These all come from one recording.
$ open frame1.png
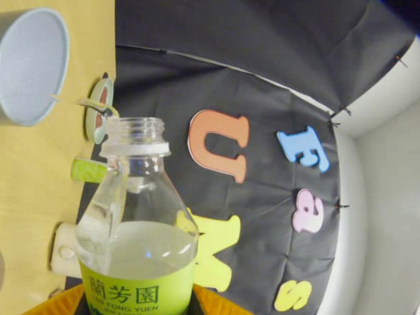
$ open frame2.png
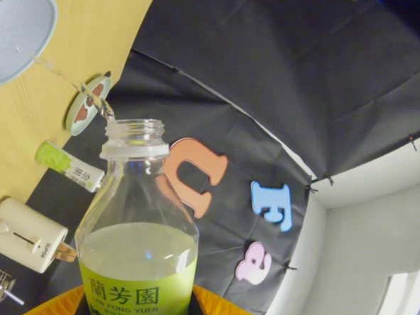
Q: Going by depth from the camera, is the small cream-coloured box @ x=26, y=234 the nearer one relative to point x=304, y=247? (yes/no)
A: yes
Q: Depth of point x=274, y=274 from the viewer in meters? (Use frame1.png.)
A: 0.876m
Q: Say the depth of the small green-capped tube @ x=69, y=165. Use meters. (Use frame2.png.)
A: 0.454m
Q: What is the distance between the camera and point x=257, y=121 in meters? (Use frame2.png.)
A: 1.209m
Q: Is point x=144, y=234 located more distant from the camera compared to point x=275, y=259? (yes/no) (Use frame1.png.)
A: no
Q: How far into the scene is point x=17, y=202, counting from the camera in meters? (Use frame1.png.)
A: 0.263m
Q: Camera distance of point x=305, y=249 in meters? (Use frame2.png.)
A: 1.316m
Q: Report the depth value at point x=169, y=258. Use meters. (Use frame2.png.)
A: 0.081m
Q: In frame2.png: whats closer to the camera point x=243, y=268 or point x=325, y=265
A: point x=243, y=268
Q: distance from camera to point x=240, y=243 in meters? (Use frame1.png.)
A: 0.850m
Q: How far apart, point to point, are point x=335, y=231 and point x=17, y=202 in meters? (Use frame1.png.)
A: 1.432m
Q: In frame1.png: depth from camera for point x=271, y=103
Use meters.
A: 1.145m
